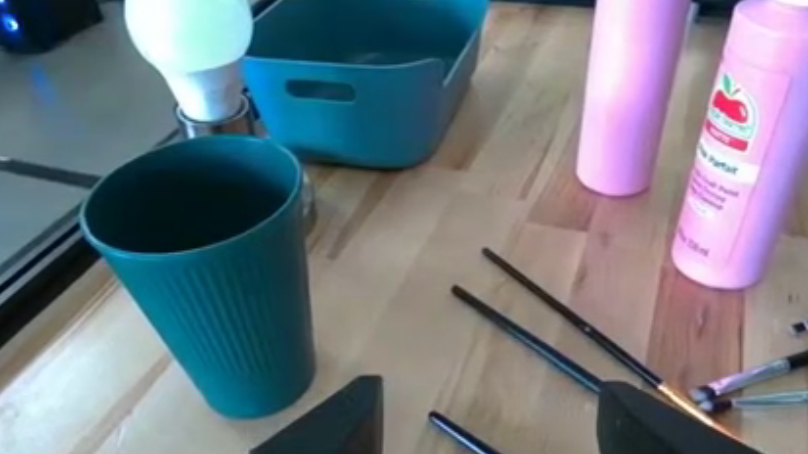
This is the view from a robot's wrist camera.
### Which vertical edge of the frame is not the closest one to the dark teal cup, left or right?
[A] left
[B] right
[B]

### If this photo were flipped top-to-bottom, which side of the dark teal cup would the pink paint bottle seen at column 797, row 28 be on: left or right?
[A] left
[B] right
[B]

### Interpolating halfway from the light bulb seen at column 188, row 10 toward the pink paint bottle seen at column 797, row 28, is the new point to the right or left of where you started?
[A] left
[B] right
[B]

### Using the usual image convention with the origin at the top-left corner, which has a smaller row index: the light bulb or the dark teal cup?
[A] the light bulb
[B] the dark teal cup
[A]

